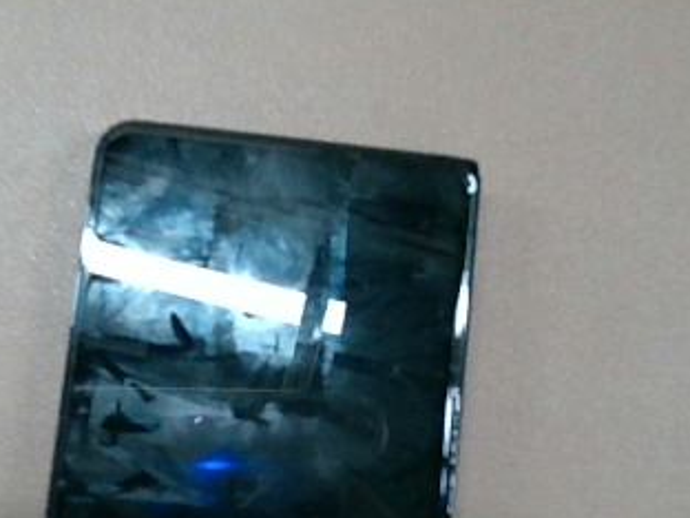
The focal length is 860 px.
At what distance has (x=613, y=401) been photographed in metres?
0.17

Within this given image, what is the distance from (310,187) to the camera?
15.8 centimetres

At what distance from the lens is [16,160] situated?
0.17 meters

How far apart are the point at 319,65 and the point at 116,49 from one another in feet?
0.14

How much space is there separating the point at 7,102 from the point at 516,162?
103 millimetres

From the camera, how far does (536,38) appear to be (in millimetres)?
184

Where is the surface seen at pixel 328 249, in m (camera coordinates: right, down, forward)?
(-0.003, -0.002, 0.156)

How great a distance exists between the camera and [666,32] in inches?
7.39

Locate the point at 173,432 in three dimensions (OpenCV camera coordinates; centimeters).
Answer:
(-3.0, 3.1, 14.7)

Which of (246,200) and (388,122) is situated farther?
(388,122)

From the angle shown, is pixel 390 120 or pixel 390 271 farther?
pixel 390 120

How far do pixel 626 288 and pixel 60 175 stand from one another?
0.12 metres

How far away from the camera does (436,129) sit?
178 millimetres

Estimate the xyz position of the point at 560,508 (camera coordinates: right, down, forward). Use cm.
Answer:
(4.2, 4.9, 16.8)

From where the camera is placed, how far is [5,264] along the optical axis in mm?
162

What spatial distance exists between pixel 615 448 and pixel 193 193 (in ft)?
0.32

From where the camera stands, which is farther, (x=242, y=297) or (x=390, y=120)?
(x=390, y=120)

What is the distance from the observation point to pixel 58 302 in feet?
0.53

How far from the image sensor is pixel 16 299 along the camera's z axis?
6.35 inches

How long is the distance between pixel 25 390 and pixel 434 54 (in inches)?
4.17

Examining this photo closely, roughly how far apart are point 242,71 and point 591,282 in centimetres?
8.2
